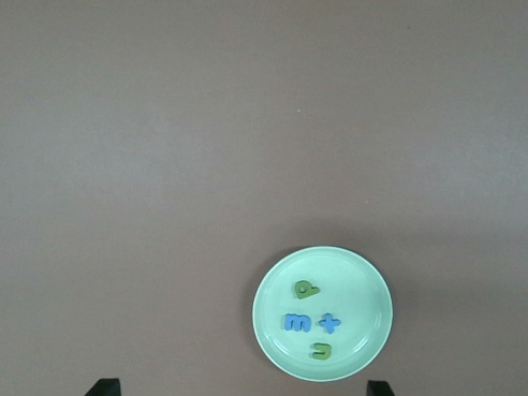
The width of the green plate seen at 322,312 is 7.9 in.
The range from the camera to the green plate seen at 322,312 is 24.2 in.
